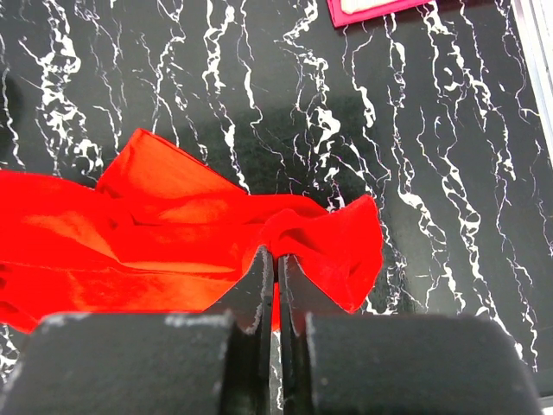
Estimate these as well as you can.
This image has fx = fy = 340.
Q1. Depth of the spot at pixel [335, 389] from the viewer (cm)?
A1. 3.0

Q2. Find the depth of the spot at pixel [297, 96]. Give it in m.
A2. 0.429

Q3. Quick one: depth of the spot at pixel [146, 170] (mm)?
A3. 429

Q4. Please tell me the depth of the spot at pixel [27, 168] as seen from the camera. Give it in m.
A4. 0.438

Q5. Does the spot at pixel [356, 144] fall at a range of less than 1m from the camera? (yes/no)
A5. Yes

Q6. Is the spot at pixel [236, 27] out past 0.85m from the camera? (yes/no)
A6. No

